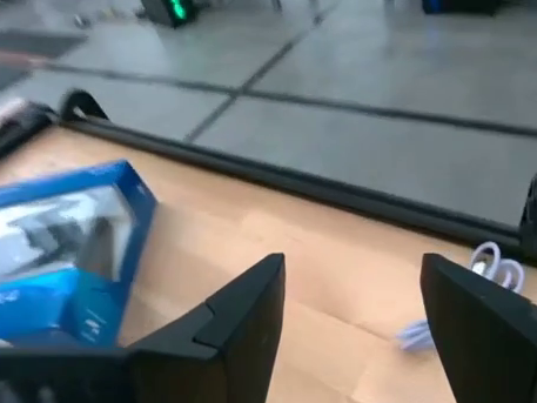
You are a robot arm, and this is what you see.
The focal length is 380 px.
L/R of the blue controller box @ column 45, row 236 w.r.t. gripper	left
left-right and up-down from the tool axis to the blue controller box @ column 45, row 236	26 cm left / 9 cm down
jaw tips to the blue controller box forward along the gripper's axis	22 cm
